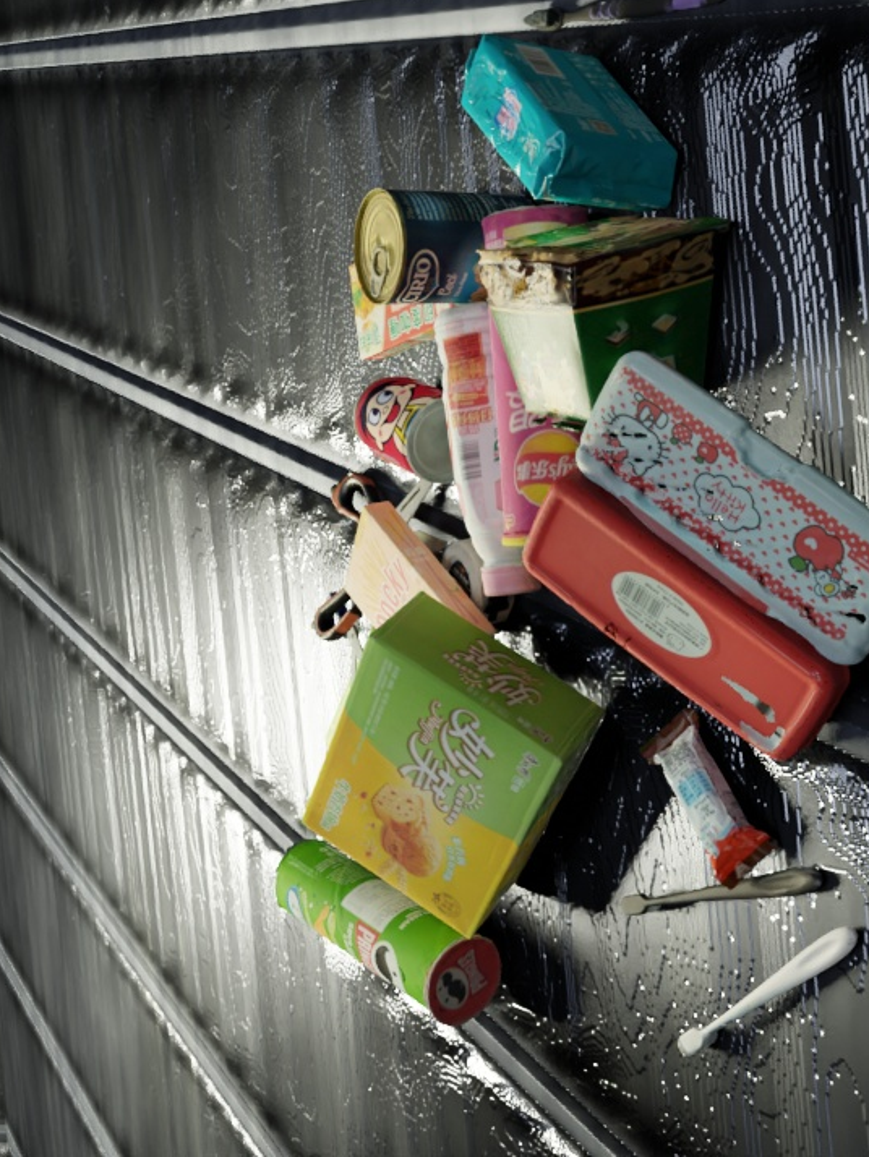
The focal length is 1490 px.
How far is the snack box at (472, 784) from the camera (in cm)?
104.9
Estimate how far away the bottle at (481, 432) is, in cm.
101.7
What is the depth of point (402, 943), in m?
1.177
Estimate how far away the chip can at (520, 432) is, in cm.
95.4
